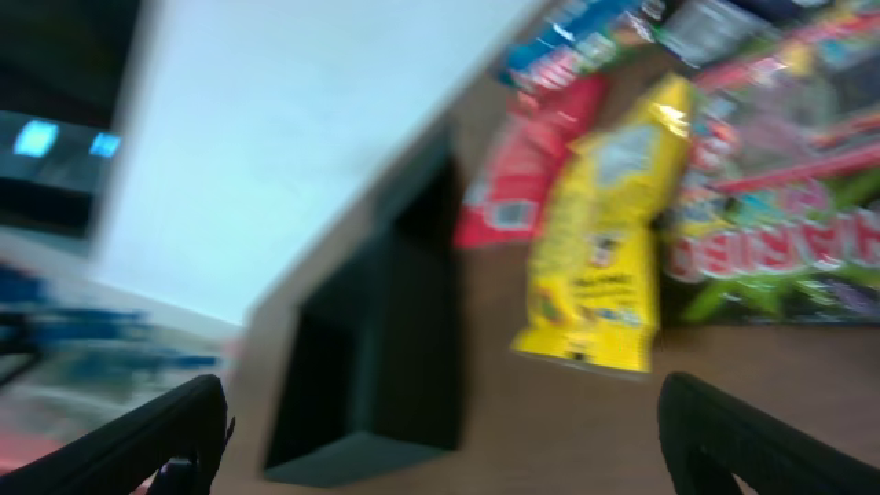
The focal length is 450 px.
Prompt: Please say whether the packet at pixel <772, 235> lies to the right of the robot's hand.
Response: Yep.

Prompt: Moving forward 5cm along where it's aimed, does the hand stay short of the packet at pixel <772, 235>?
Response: Yep.

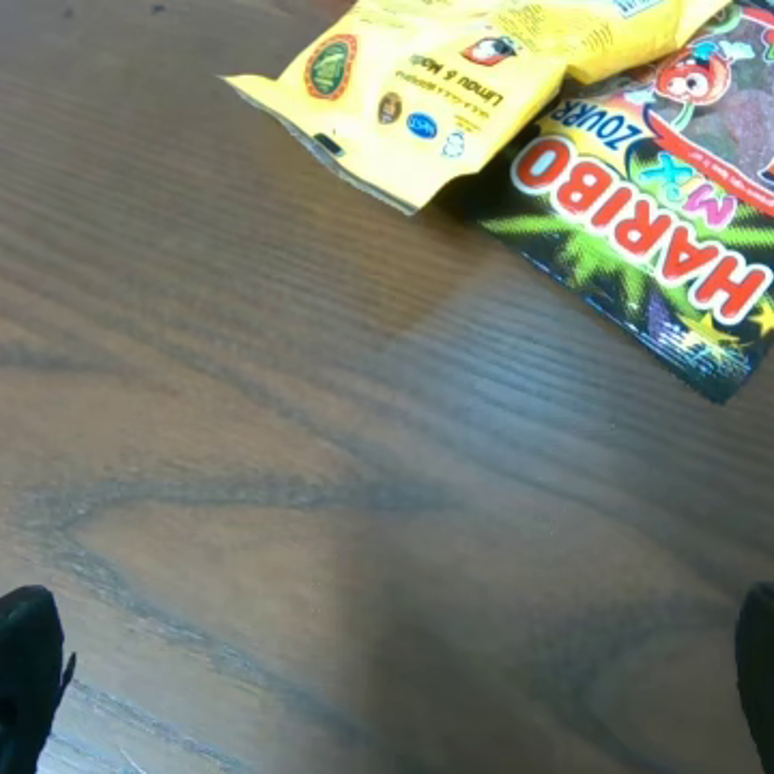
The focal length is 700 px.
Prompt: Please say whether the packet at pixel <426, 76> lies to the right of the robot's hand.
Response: Yep.

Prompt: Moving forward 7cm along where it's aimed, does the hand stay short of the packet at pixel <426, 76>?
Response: Yep.

